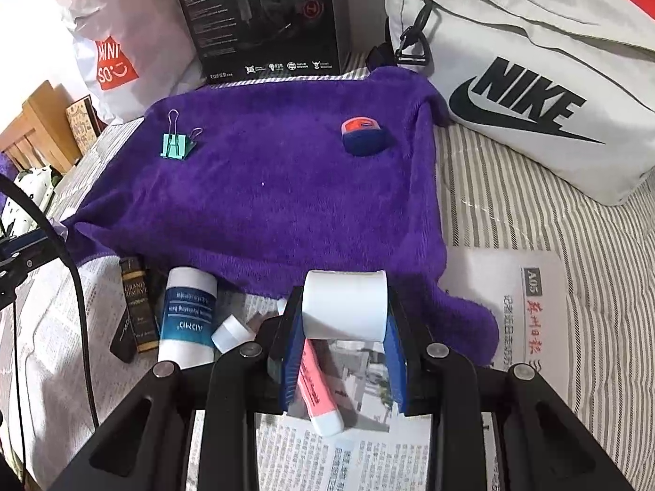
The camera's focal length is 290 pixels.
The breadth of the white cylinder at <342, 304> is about 3.1 centimetres.
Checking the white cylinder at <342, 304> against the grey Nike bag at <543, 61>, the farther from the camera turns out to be the grey Nike bag.
